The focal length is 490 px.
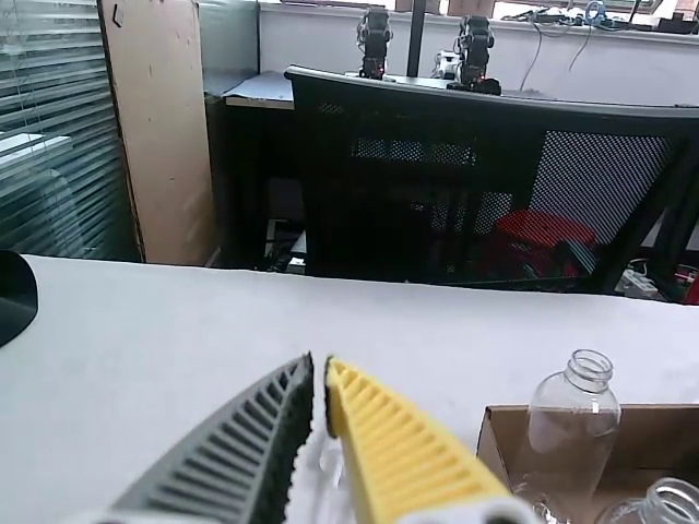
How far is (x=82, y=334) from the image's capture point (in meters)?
0.47

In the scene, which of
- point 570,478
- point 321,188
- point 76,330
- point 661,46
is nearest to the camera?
point 570,478

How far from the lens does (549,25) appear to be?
1.97 meters

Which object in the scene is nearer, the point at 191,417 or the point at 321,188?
the point at 191,417

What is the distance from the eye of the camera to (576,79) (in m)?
2.04

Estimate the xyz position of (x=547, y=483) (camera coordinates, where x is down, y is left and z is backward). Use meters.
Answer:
(0.139, -0.123, -0.311)

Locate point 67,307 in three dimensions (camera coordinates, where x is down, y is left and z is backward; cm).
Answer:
(4.6, 29.4, -50.9)

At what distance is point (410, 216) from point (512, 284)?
0.642 ft

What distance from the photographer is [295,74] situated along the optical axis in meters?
0.66

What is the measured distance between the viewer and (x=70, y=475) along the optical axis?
1.089 feet

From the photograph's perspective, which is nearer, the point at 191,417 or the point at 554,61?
the point at 191,417

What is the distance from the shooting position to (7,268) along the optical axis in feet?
1.62

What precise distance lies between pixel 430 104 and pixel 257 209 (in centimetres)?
148.5

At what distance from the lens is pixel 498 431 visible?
334 mm

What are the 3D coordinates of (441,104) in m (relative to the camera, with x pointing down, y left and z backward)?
(-0.209, -0.118, -0.650)

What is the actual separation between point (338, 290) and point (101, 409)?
0.857 ft

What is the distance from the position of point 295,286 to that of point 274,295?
0.03m

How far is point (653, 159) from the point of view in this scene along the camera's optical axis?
669mm

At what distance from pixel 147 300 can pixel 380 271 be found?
40.5cm

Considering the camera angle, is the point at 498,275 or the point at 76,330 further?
the point at 498,275

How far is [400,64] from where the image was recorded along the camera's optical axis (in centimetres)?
210.5

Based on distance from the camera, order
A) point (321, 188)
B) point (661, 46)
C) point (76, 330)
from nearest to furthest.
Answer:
point (76, 330)
point (321, 188)
point (661, 46)

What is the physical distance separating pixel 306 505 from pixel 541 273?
59.6 centimetres
